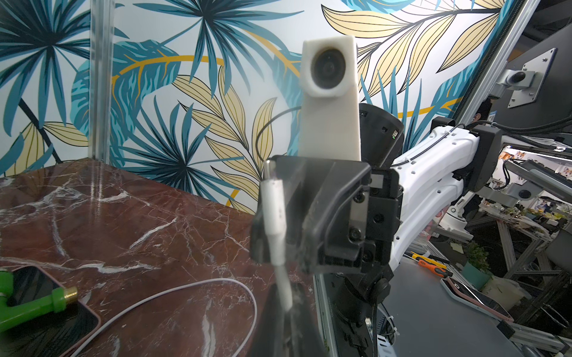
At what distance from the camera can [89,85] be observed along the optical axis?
0.573 metres

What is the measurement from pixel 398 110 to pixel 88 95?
0.908 meters

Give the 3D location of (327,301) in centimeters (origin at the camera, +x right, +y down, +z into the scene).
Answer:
(8.8, 24.5, 42.1)

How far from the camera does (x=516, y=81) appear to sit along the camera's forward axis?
0.526 metres

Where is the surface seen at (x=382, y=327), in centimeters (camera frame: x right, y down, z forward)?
(19.8, 29.0, 40.9)

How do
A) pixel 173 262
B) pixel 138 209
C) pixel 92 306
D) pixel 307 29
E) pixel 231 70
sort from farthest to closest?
pixel 231 70
pixel 307 29
pixel 138 209
pixel 173 262
pixel 92 306

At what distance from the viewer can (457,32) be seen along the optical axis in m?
0.531

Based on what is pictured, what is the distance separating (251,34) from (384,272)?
620mm

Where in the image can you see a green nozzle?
(33, 304)

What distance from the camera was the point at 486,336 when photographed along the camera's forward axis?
0.478m

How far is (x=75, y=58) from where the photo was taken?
1.708 ft

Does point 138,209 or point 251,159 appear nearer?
point 138,209

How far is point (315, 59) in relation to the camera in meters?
0.125

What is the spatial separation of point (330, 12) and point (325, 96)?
0.542 metres

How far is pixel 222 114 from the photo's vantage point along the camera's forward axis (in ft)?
2.023

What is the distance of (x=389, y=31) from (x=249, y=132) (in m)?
0.466

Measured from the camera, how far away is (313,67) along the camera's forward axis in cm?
12.8

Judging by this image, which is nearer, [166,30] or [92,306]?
[92,306]
